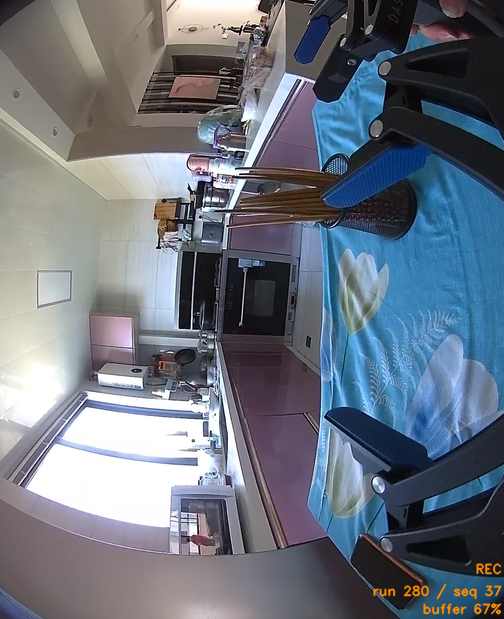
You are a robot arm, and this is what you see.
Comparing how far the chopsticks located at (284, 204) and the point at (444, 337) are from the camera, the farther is the chopsticks located at (284, 204).
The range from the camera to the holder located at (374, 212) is 0.2 metres.
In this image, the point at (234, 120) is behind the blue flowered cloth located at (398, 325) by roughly 1.0 metres.
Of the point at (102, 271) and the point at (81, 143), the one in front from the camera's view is the point at (81, 143).
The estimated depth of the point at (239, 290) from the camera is 2.4 metres.
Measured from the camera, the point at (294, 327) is 2.6 metres away.
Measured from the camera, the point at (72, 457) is 1.3 metres away.
